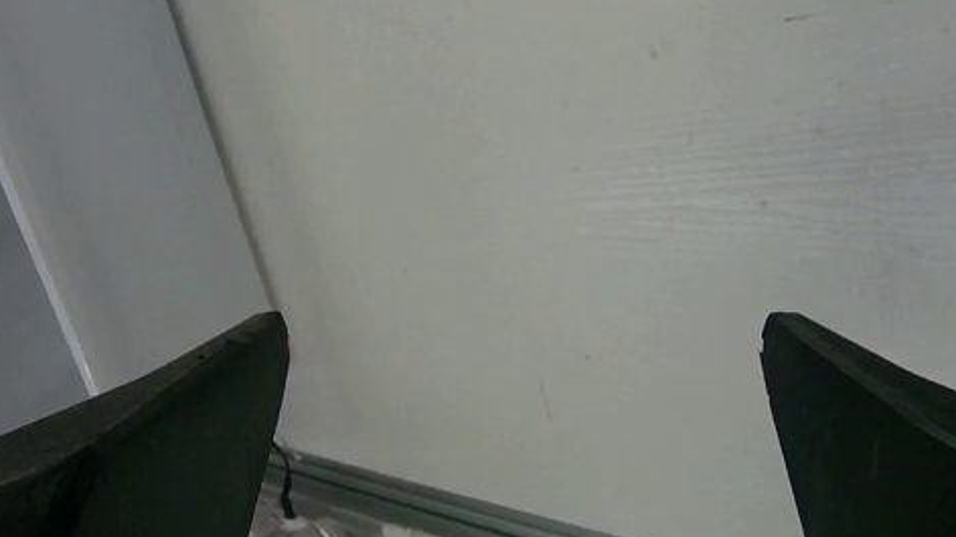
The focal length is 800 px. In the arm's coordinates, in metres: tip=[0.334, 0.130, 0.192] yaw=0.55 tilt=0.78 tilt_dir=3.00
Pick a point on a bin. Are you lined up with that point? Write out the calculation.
Bin: pixel (55, 124)
Going straight down, the gripper lands at: (842, 117)
Offset right in the image ≈ -0.393 m
Offset up in the image ≈ -0.040 m
Image right, in the arm's axes = (cos(yaw), sin(yaw)) = (cos(0.55), sin(0.55)) = (0.853, 0.523)
Image up, in the arm's axes = (-sin(yaw), cos(yaw)) = (-0.523, 0.853)
Move = offset right × image right + offset up × image up = -0.393 × (0.853, 0.523) + (-0.040) × (-0.523, 0.853) = (-0.314, -0.240) m
New position = tip + move = (0.334, 0.130) + (-0.314, -0.240) = (0.020, -0.110) m
Distance to move = √((-0.314)² + (-0.240)²) = 0.395 m
Lined up (within 0.02 m)? 0.395 ≥ 0.02, so no
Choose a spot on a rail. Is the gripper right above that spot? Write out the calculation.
Rail: pixel (541, 531)
Going straight down, the gripper lands at: (842, 117)
Offset right in the image ≈ -0.144 m
Offset up in the image ≈ -0.284 m
Image right, in the arm's axes = (cos(yaw), sin(yaw)) = (cos(0.55), sin(0.55)) = (0.853, 0.523)
Image up, in the arm's axes = (-sin(yaw), cos(yaw)) = (-0.523, 0.853)
Move = offset right × image right + offset up × image up = -0.144 × (0.853, 0.523) + (-0.284) × (-0.523, 0.853) = (0.026, -0.318) m
New position = tip + move = (0.334, 0.130) + (0.026, -0.318) = (0.360, -0.188) m
Distance to move = √(0.026² + (-0.318)²) = 0.319 m
Lined up (within 0.02 m)? 0.319 ≥ 0.02, so no
